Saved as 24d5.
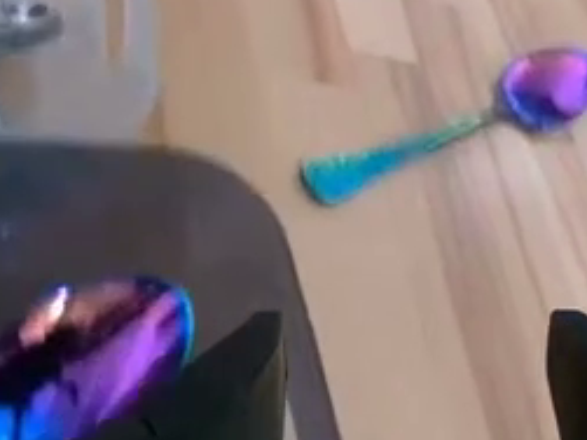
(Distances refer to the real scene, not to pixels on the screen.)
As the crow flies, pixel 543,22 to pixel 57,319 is 15 inches.
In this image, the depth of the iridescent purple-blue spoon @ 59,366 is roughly 7 inches.
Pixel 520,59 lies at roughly 15 inches from the camera.
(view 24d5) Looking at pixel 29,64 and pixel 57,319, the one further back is pixel 29,64.
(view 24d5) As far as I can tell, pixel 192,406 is 3 inches from the camera.
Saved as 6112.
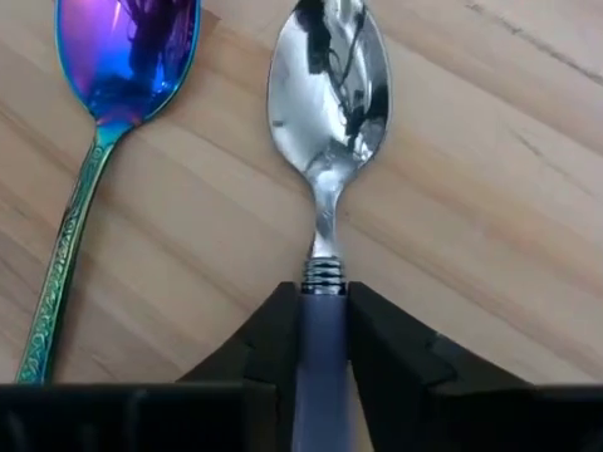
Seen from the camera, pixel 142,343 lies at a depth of 4 inches.
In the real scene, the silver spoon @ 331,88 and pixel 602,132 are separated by 3 inches, point to point.
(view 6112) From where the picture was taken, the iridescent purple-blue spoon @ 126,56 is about 4 inches away.
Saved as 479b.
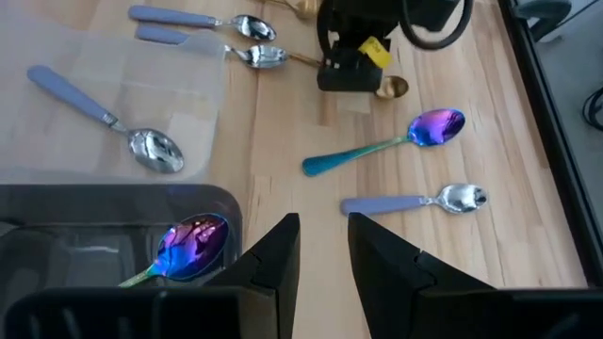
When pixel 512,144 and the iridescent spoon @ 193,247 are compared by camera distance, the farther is pixel 512,144.
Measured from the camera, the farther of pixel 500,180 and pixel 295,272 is pixel 500,180.
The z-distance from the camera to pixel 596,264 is 14 inches.
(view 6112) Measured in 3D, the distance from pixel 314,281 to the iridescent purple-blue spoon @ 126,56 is 3 inches.
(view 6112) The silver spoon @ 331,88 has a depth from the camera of 4 inches.
